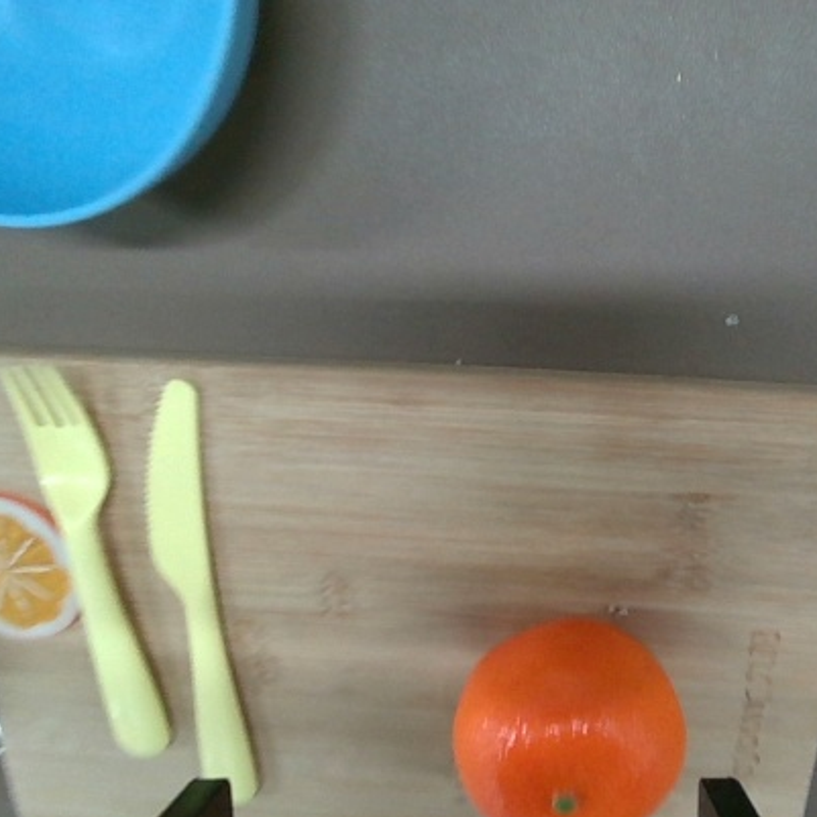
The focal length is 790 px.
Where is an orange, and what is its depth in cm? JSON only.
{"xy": [567, 724], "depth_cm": 23.4}
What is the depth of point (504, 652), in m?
0.258
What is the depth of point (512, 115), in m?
0.237
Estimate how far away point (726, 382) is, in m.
0.256
